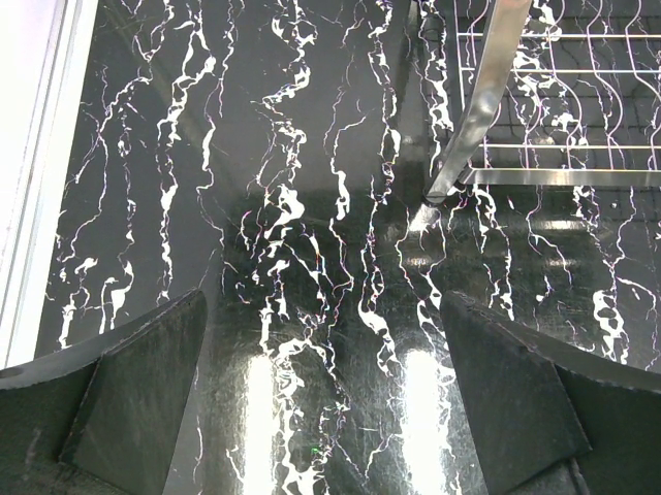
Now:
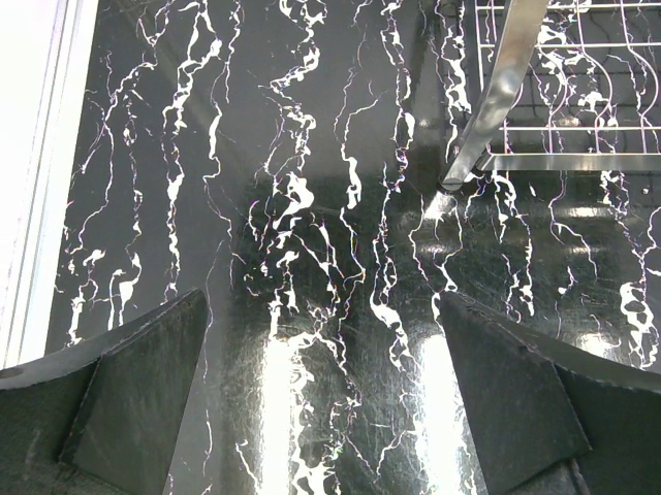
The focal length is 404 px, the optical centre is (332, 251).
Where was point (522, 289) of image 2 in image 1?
[502, 296]
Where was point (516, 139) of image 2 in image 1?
[496, 156]
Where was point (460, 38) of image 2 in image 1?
[442, 61]
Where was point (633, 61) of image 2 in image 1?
[600, 86]
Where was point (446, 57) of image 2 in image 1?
[430, 78]
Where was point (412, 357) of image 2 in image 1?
[399, 362]
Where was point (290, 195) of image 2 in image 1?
[281, 206]
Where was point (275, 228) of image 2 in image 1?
[266, 238]
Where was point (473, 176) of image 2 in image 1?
[455, 190]
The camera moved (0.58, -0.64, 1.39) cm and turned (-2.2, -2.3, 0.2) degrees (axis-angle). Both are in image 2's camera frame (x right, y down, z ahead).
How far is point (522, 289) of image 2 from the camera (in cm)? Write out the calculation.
In image 1: (502, 296)
Lens distortion: small
Without the rotation = (502, 296) rotated by (2.2, 2.3, -0.2) degrees = (521, 280)
Disparity in y = 280 − 289 = -9 px, too small to triangulate
Estimated depth ≈ 35.8 cm
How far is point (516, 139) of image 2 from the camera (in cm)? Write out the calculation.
In image 1: (496, 156)
Lens distortion: small
Without the rotation = (496, 156) rotated by (2.2, 2.3, -0.2) degrees = (517, 137)
Disparity in y = 137 − 139 = -2 px, too small to triangulate
Estimated depth ≈ 38.8 cm
